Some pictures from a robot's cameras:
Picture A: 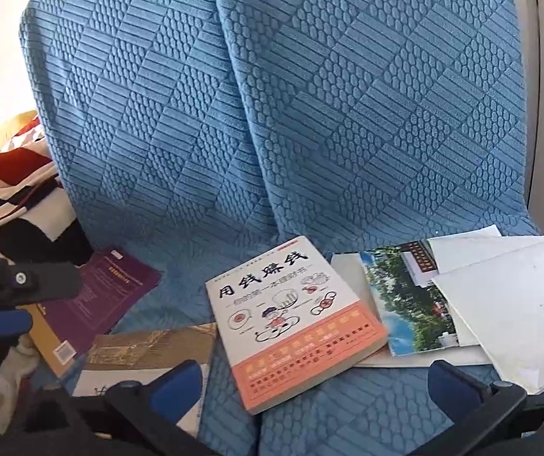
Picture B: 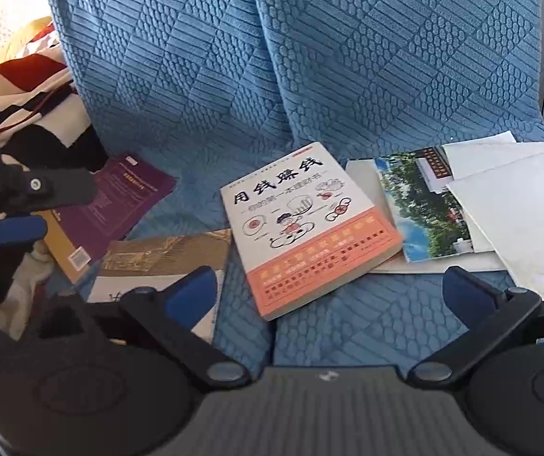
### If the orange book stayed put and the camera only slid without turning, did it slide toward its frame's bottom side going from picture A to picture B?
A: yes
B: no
A

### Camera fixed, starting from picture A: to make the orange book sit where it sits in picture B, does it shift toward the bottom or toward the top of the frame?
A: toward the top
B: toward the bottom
A

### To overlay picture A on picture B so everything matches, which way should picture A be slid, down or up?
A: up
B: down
A

